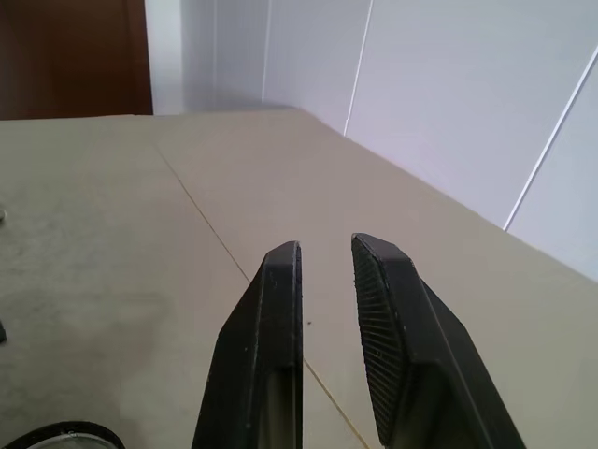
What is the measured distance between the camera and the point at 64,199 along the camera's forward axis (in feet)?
1.499

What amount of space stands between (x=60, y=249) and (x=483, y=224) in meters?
0.538

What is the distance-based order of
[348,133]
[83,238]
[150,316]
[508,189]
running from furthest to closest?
1. [348,133]
2. [508,189]
3. [83,238]
4. [150,316]

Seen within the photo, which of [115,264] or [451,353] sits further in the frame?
[115,264]

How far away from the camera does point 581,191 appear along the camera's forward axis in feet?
1.406

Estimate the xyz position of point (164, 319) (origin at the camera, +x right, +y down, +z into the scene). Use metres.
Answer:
(-0.112, 0.082, 0.316)

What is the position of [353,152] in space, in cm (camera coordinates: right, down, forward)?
(11.6, -14.1, 72.7)

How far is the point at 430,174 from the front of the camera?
1.970ft

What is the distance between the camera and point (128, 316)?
0.315m

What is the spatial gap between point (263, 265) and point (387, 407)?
0.036 metres

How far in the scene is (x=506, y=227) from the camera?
51.0 cm

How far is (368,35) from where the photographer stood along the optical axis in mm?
656

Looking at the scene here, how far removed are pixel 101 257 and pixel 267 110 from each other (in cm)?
62.9

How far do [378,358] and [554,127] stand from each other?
0.493 m

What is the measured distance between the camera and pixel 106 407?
25.1cm

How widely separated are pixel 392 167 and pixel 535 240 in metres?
0.271

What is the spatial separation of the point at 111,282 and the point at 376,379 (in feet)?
1.094

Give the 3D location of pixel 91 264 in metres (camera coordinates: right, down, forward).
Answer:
(-0.203, 0.040, 0.364)

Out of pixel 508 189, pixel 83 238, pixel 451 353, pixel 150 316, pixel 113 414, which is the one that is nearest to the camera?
pixel 451 353

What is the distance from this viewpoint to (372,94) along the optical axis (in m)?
0.675

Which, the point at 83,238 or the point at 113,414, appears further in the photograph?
the point at 83,238

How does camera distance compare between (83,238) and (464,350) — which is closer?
(464,350)

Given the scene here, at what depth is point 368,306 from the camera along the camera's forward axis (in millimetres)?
79
